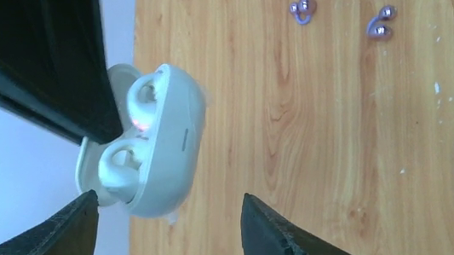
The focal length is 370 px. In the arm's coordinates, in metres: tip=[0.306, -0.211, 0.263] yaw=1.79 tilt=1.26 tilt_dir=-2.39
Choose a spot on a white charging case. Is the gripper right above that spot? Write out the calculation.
White charging case: pixel (137, 170)
Going straight down, the gripper lands at: (169, 200)
Offset right in the picture: about -0.006 m
Offset up in the picture: about 0.012 m
Picture right, in the arm's axes = (cos(yaw), sin(yaw)) = (cos(1.79), sin(1.79)) = (-0.217, 0.976)
Picture up, in the arm's axes = (-sin(yaw), cos(yaw)) = (-0.976, -0.217)
Move = offset right * picture right + offset up * picture up = -0.006 * (-0.217, 0.976) + 0.012 * (-0.976, -0.217) = (-0.010, -0.008) m
Target = tip + move = (0.306, -0.211) + (-0.010, -0.008) = (0.296, -0.219) m
Distance to move = sqrt((-0.010)^2 + (-0.008)^2) = 0.013 m
Lined up (within 0.02 m)? 0.013 < 0.02, so yes
